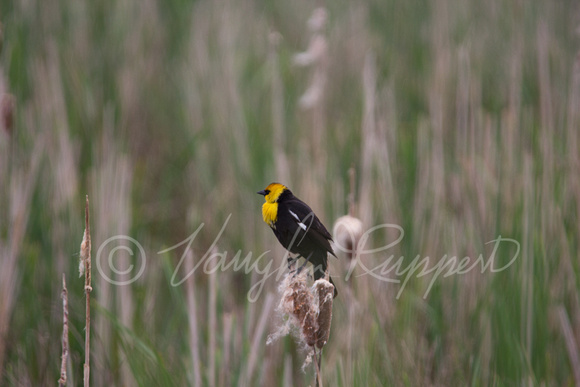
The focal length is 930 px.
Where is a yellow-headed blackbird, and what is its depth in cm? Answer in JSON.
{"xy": [297, 227], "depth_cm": 162.2}
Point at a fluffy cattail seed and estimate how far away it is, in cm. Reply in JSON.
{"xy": [347, 234], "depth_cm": 195.9}
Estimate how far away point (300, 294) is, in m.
1.683
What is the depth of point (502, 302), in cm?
235.4
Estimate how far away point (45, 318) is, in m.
2.812
